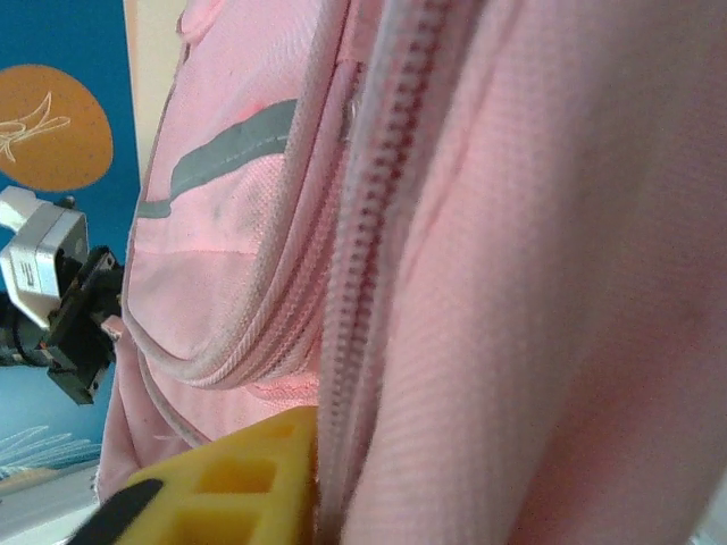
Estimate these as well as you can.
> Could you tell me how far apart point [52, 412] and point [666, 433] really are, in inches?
33.6in
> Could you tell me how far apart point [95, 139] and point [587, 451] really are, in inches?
28.4in
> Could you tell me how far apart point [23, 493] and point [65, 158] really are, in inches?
16.7in
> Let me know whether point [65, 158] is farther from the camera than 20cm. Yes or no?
Yes
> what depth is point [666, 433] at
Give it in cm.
6.6cm
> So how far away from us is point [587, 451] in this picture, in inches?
2.4in
